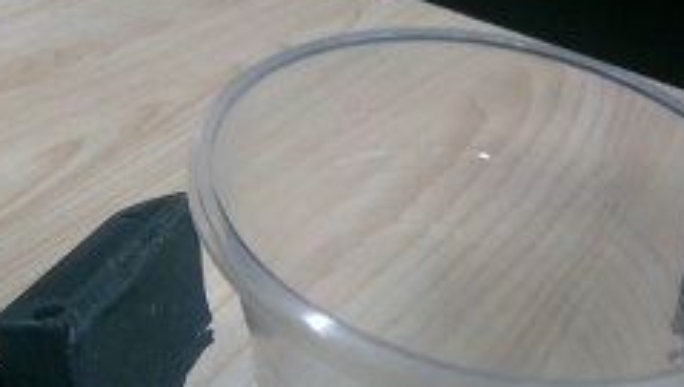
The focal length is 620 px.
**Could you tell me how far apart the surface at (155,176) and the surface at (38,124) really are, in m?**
0.057 m

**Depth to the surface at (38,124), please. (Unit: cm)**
24.1 cm

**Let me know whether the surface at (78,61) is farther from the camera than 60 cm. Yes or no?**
no

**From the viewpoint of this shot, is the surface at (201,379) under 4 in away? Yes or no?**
no

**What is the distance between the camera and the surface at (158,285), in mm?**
82 mm

